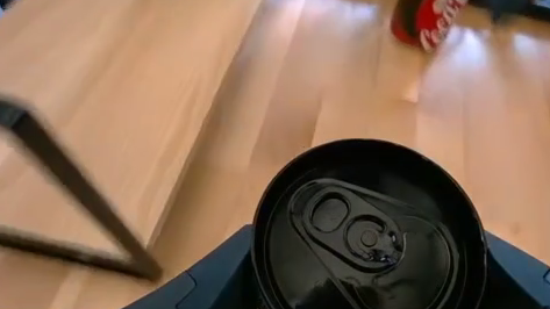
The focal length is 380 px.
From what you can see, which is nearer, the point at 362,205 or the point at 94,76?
the point at 362,205

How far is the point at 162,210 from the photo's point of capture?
245 millimetres

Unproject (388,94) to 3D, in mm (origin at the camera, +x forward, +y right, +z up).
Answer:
(371, 114, 60)

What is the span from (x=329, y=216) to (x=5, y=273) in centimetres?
26.7

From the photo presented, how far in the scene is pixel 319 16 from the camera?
43.4 centimetres

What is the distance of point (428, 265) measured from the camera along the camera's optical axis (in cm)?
8.4

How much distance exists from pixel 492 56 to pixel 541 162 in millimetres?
144

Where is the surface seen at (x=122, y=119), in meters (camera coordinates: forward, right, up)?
(0.285, -0.110, 0.025)

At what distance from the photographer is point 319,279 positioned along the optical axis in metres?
0.084

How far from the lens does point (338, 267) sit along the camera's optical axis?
85 millimetres

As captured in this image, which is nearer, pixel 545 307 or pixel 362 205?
pixel 545 307

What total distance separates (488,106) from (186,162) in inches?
11.88

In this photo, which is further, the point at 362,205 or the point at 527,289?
the point at 362,205

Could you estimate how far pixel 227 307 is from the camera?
72mm

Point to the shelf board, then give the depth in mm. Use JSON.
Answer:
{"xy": [85, 67], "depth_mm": 311}

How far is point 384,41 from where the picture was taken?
1.367 feet

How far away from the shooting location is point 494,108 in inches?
14.47

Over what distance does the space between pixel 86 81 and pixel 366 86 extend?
0.812ft
